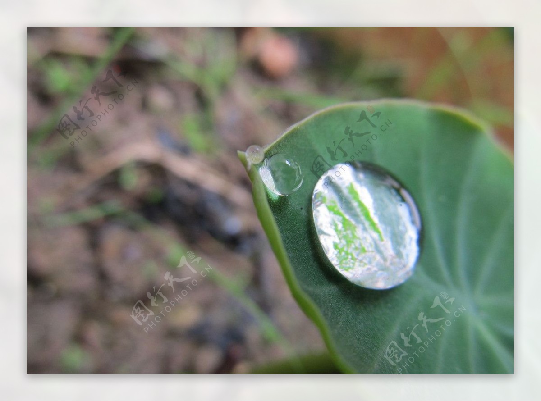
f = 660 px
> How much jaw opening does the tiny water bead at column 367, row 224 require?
about 0.4 inches
